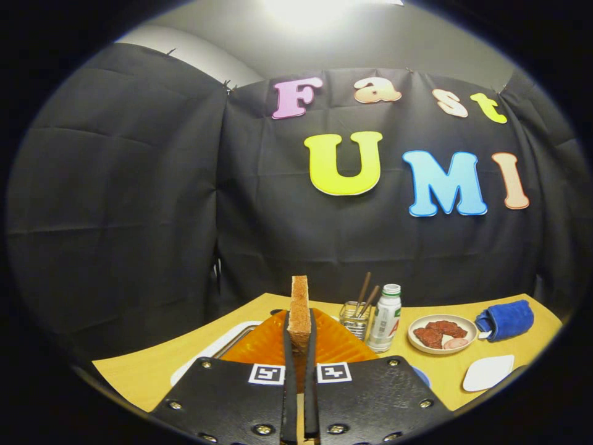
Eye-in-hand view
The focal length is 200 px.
- From this vantage point, how far off is the point at (x=416, y=230) in cm? Round it. Say it as you would aloud.
- Sixty-five centimetres.
- Estimate the camera's range to the point at (x=440, y=260). Give it in cm. Round it. Say it as you would aloud.
- Sixty-one centimetres.
- Guess how far the point at (x=312, y=371) is from the lens. Give it in cm. Round it. Say it as you would aloud.
- Six centimetres.
- Say the depth of the point at (x=385, y=119). Give it in cm. Round it. Say it as you would aloud.
- Seventy centimetres.
